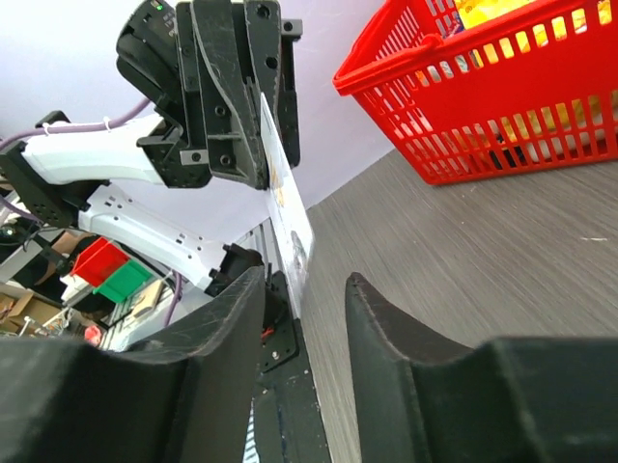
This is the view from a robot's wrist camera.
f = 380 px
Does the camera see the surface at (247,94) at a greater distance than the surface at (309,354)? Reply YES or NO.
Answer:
NO.
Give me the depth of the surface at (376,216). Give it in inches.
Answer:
26.0
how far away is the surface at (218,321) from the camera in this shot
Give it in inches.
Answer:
3.5
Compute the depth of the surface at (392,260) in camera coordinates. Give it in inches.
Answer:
22.3
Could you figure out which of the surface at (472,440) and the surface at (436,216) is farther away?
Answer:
surface at (436,216)
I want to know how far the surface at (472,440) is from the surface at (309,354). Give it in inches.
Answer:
20.6
